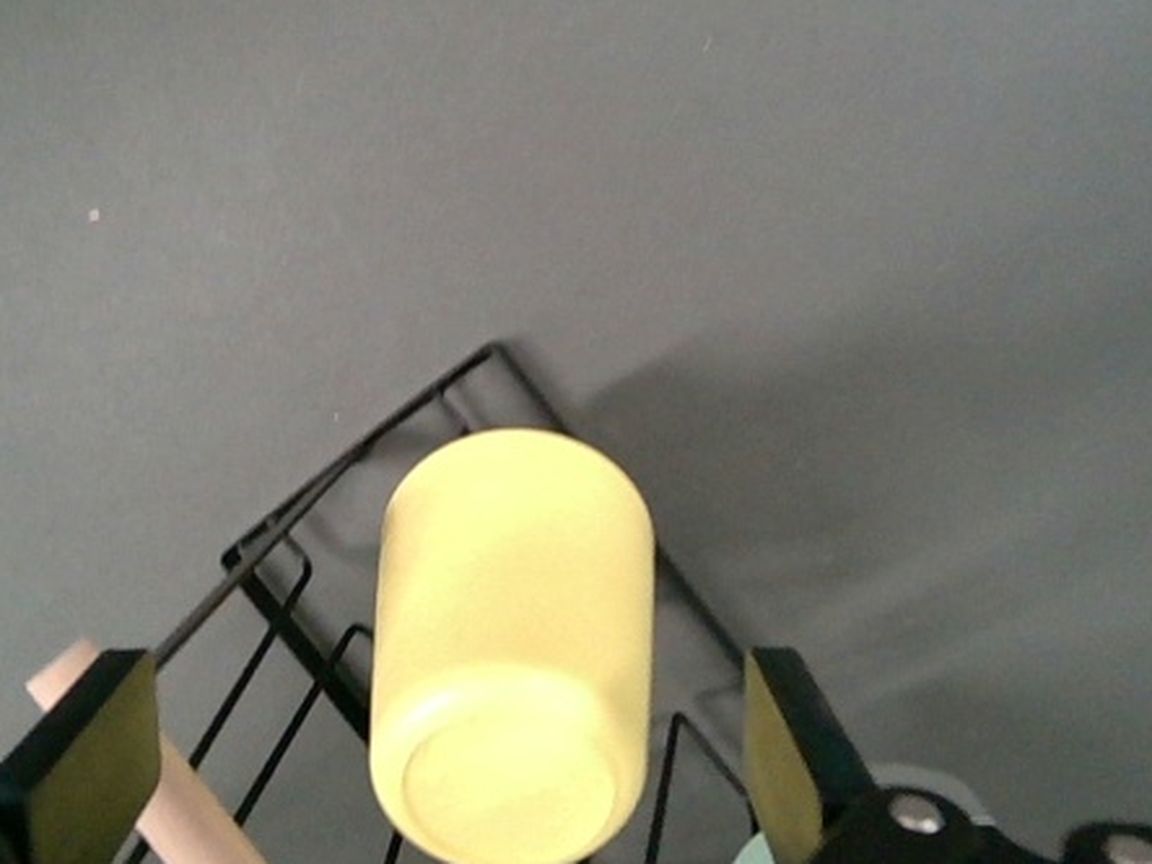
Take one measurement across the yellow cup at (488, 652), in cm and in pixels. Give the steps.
Real size ≈ 6.2 cm
Edge pixels: (372, 652), (652, 652)
Size in pixels = 652 - 372 = 280 px
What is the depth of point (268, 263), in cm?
35.6
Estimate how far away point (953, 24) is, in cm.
30.8
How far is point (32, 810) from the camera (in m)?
0.115
